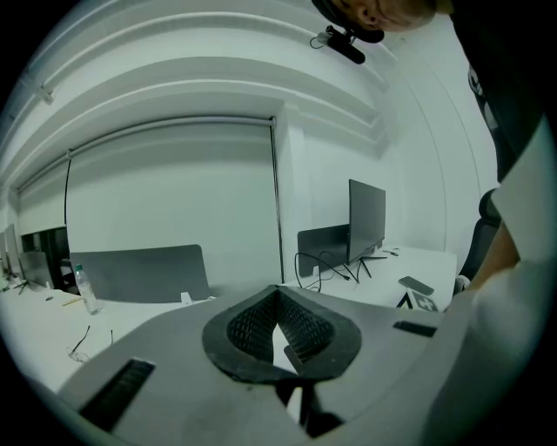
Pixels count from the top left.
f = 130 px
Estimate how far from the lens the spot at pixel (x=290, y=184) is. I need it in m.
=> 0.710 m
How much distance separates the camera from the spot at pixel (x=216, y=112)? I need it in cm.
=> 65.8 cm
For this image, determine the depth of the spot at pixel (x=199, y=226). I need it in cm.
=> 69.3 cm
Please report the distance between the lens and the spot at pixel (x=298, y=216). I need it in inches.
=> 26.7 in
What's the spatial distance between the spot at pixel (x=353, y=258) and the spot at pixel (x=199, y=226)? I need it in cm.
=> 81.8 cm
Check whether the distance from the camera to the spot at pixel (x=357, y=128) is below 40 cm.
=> No
